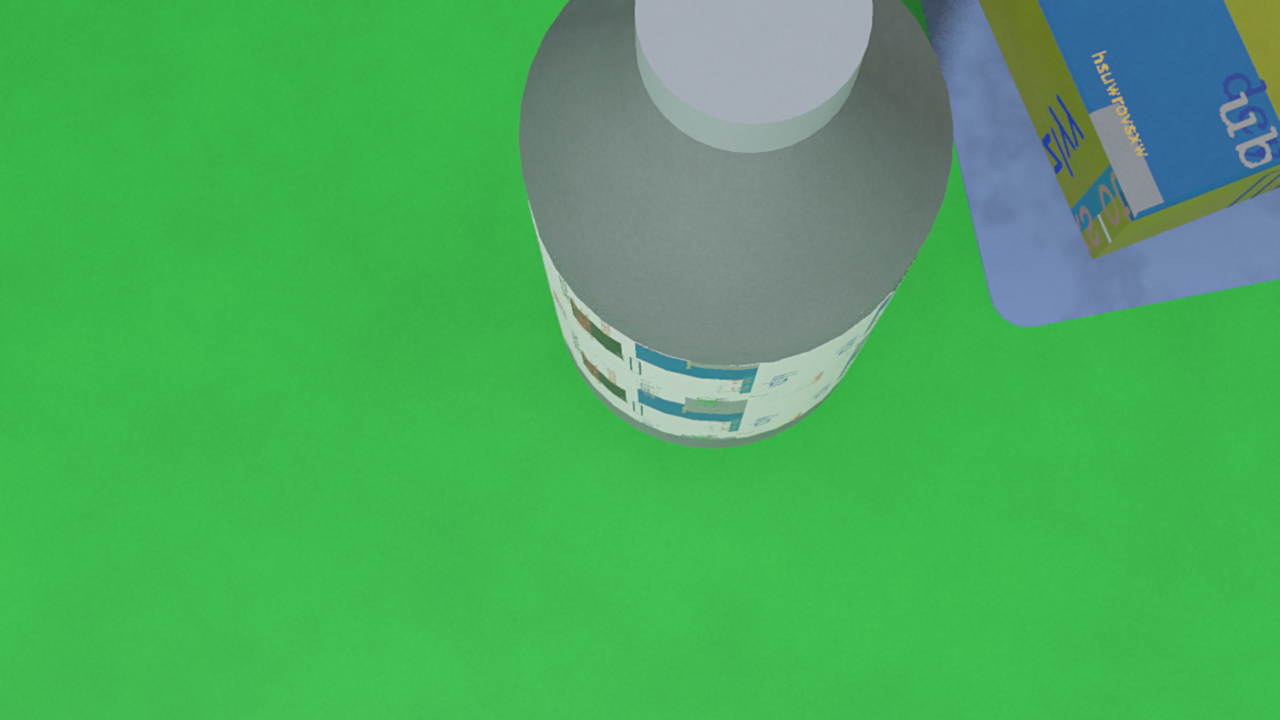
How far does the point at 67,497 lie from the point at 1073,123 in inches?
8.87

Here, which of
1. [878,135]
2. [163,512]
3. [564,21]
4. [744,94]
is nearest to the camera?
[744,94]

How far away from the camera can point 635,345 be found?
0.31 m

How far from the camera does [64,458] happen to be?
413 mm

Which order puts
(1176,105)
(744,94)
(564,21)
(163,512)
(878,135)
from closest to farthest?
1. (744,94)
2. (878,135)
3. (564,21)
4. (1176,105)
5. (163,512)

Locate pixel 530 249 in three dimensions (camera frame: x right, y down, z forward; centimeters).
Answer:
(-2.4, -2.4, 42.0)

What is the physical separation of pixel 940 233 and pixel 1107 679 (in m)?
0.10

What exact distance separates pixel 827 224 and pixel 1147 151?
0.13 metres

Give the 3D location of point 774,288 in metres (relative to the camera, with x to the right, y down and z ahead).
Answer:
(0.020, -0.010, 0.281)

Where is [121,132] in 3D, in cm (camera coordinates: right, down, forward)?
(-11.4, -5.0, 42.5)

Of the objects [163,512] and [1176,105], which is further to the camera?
[163,512]

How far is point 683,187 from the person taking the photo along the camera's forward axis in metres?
0.27

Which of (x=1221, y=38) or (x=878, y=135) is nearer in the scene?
(x=878, y=135)

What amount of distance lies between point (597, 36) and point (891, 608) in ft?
0.56

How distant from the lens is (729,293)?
0.924 ft

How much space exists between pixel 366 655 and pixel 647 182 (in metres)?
0.17

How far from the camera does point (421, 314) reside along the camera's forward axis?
41.8 cm

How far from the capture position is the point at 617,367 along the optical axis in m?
0.35

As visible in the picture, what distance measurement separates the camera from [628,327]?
0.30 meters

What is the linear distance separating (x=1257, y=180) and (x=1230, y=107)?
0.80 inches

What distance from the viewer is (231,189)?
0.42m

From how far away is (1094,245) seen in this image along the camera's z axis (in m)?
0.41
